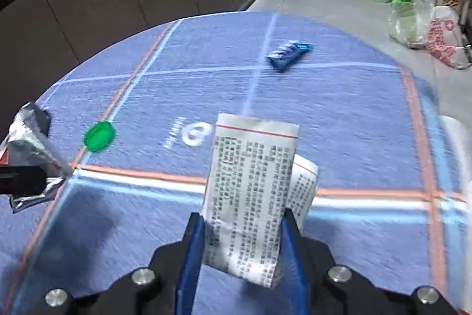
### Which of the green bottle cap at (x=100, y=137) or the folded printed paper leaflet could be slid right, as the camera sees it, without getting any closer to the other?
The folded printed paper leaflet.

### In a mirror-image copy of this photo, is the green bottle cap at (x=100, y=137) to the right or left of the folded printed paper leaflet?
Right.

